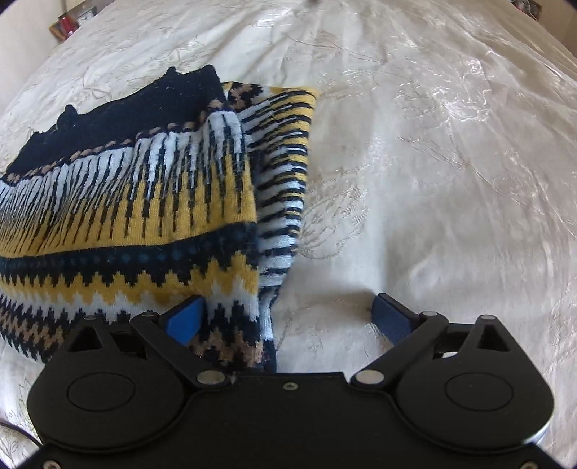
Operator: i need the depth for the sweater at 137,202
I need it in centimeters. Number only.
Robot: 16
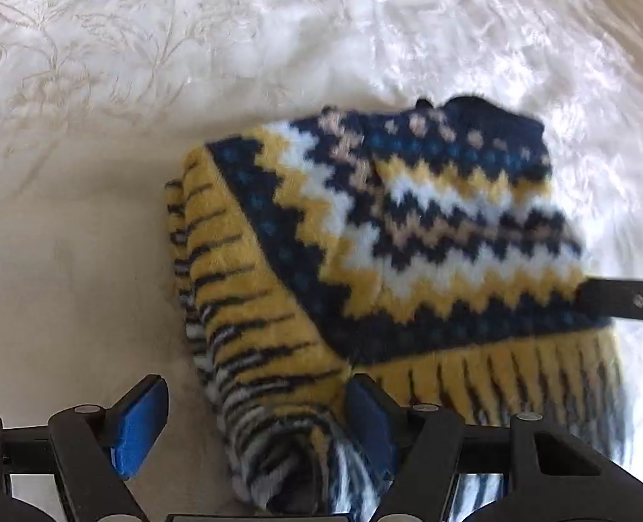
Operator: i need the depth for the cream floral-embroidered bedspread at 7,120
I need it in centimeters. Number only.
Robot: 20
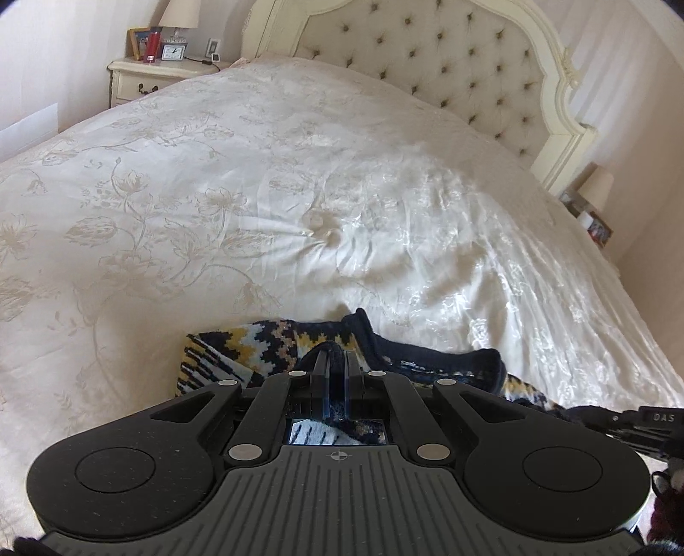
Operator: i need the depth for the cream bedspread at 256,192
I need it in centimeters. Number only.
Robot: 41
